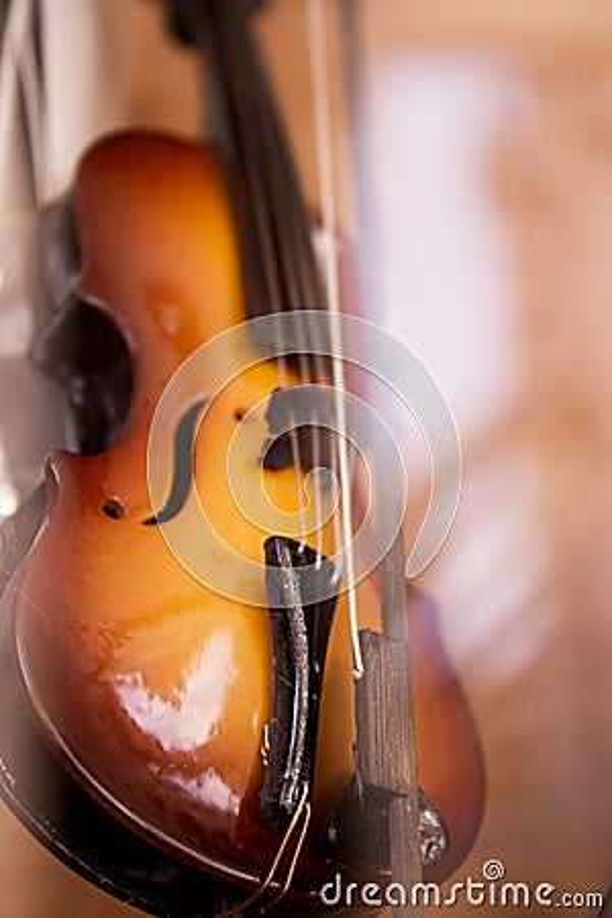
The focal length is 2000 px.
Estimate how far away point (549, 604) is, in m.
0.239
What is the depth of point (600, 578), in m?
0.244
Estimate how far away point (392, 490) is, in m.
0.201
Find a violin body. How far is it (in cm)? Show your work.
Location: (141, 606)
Opposite edges: (105, 141), (258, 882)
Size in pixels = √((258 - 105)² + (882 - 141)²) = 757 px
True size ≈ 7.0 cm
Distance = focal length · true size / size in pixels = 2000 · 7.0 / 757 = 18.5 cm
